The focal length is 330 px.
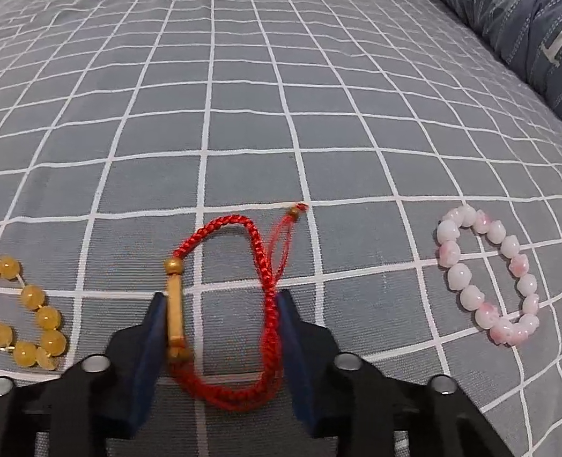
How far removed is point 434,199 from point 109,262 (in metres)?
0.167

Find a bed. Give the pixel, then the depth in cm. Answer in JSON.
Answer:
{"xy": [223, 87], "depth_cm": 20.5}

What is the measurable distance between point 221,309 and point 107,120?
13.5cm

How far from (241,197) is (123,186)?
57 mm

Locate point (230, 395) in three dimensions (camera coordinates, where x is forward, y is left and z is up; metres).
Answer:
(0.099, 0.015, -0.056)

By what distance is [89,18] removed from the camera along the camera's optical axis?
0.888 ft

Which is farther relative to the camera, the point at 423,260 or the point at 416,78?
the point at 416,78

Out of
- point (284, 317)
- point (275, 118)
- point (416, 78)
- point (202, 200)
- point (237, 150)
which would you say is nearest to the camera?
point (284, 317)

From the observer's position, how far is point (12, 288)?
0.332 ft

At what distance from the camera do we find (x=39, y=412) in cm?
5.2

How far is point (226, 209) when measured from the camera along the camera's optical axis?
0.144 metres

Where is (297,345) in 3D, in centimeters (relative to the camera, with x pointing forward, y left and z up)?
(8.7, -0.5, -3.2)

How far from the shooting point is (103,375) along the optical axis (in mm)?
64

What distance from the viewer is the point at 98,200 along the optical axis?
13.5 cm

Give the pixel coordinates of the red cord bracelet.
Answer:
(229,301)

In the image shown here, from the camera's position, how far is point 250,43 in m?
0.259

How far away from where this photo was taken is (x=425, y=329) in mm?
127

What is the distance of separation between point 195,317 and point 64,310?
52 mm

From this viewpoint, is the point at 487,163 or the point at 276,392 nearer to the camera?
the point at 276,392
